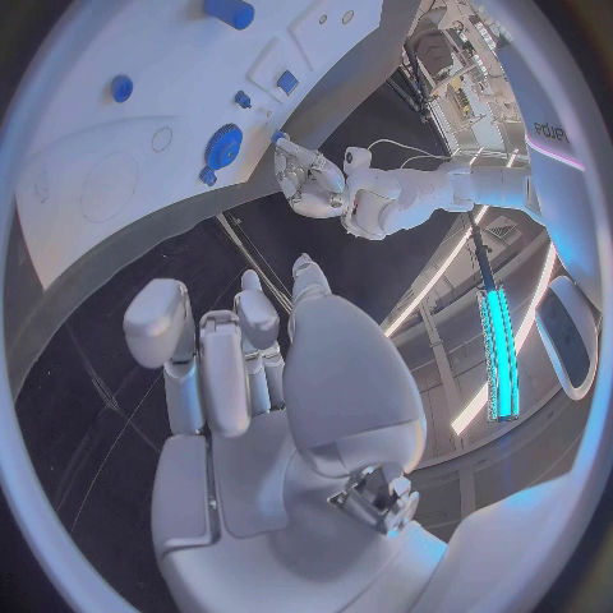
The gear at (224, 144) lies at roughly 0.18 m from the camera.
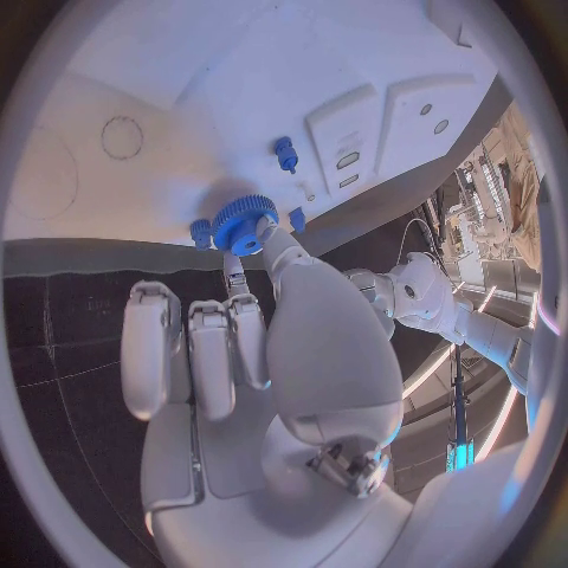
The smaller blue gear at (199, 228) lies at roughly 0.14 m from the camera.
